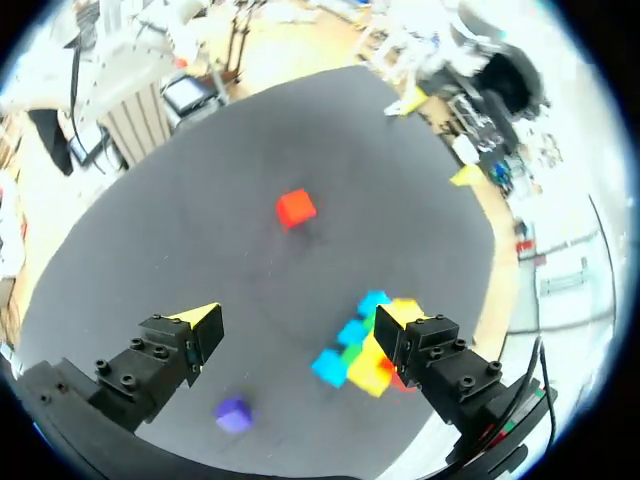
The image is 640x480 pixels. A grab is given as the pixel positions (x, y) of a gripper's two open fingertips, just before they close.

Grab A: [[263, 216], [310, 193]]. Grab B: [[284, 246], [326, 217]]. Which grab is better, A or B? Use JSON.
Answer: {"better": "A", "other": "slips"}

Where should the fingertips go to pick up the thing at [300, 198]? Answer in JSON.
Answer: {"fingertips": [[268, 223], [312, 197]]}

